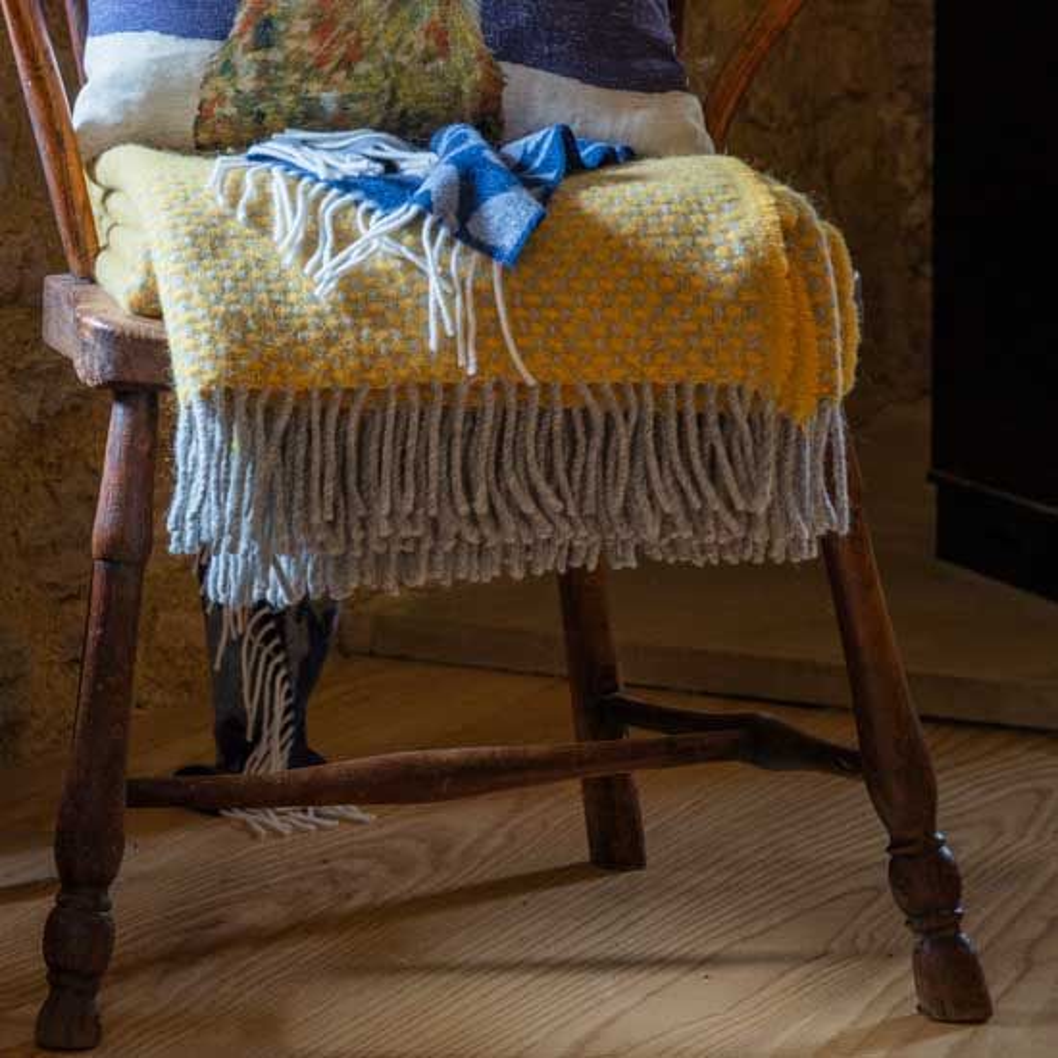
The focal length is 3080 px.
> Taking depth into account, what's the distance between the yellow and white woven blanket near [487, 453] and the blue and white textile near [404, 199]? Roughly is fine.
0.2 m
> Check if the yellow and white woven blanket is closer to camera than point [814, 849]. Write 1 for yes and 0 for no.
1
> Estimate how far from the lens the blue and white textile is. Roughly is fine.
2.0 m
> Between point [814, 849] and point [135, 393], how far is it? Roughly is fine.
0.7 m
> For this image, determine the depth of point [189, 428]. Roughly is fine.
2.0 m
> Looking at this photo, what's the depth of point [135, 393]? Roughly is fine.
2.0 m
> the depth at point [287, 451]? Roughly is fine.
2.0 m
